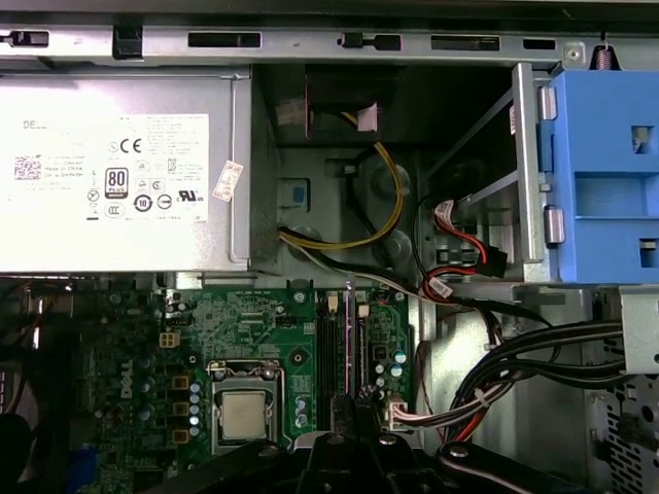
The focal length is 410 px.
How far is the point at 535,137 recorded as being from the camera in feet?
0.51

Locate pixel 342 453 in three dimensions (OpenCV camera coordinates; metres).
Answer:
(0.003, 0.050, 0.099)

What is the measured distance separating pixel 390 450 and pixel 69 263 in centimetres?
13.3

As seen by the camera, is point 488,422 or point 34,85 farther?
point 488,422

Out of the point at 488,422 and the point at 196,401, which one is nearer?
the point at 196,401

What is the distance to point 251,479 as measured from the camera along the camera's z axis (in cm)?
9.4

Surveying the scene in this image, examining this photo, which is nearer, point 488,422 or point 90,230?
point 90,230

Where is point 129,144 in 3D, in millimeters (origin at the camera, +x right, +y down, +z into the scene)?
(-78, -42, 157)

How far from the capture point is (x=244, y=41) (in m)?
0.15

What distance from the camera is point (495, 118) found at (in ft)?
0.62

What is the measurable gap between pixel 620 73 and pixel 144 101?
18.5 centimetres

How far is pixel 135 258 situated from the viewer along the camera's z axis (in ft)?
0.51

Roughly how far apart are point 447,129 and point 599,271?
141 millimetres

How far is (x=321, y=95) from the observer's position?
0.16 meters

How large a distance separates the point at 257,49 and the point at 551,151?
0.394 ft

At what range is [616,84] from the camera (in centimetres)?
15.4

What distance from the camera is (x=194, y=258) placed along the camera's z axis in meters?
0.15

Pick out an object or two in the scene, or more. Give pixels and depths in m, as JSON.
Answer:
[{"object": "silver power supply", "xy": [114, 164], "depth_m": 0.156}, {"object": "processor socket", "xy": [244, 413], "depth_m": 0.282}]
